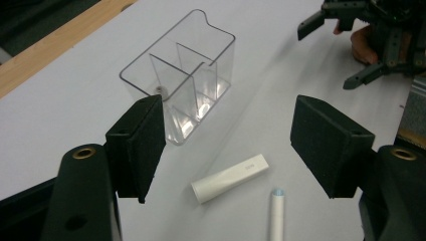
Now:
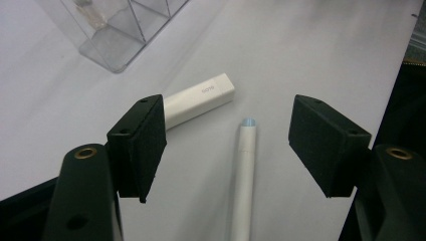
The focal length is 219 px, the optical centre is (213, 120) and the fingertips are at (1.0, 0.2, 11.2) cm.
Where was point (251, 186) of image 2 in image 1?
out of view
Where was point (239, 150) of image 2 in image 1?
[271, 214]
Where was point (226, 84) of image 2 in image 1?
[262, 163]
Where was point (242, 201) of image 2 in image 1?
out of view
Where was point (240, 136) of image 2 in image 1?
[272, 202]
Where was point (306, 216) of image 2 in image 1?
out of view
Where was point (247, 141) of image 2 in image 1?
[278, 207]
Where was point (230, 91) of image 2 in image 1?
[265, 168]
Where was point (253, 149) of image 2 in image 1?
[282, 214]
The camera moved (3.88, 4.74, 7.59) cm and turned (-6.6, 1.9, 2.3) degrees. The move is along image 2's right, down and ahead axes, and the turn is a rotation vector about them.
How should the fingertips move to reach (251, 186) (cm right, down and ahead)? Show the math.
Same point in image 1: out of view, so can't triangulate
Depth ≈ 16.1 cm
Right of the camera = (x - centre x) · depth / focal length = (251 - 213) · 16.1 / 219 = 2.8 cm
Down from the camera = (y - centre y) · depth / focal length = (186 - 120) · 16.1 / 219 = 4.9 cm
Offset = (right, down, depth) - fingertips = (2.8, 4.9, 16.1) - (1.0, 0.2, 11.2) = (1.8, 4.7, 4.9) cm
Is that point where the fingertips would close? no
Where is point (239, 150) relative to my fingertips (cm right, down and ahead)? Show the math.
Same point in image 1: (271, 214)
Lens distortion: small
With the camera's turn undone = (271, 214) rotated by (6.6, -1.9, -2.3) degrees = (264, 183)
Shift in y = 183 - 150 = 33 px
Pixels from centre = 183 - 120 = 63 px
Depth = (focal length · move down - pixels from centre · move ahead) / shift = (219 · 4.74 - 63 · 7.59) / 33 = (1038.06 - 478.17) / 33 = 559.89 / 33 = 17.0 cm
Right of the camera = (x - centre x) · depth / focal length = (239 - 213) · 17.0 / 219 = 2.0 cm
Down from the camera = (y - centre y) · depth / focal length = (150 - 120) · 17.0 / 219 = 2.3 cm
Offset = (right, down, depth) - fingertips = (2.0, 2.3, 17.0) - (1.0, 0.2, 11.2) = (1.0, 2.1, 5.8) cm
Is that point where the fingertips would close? no
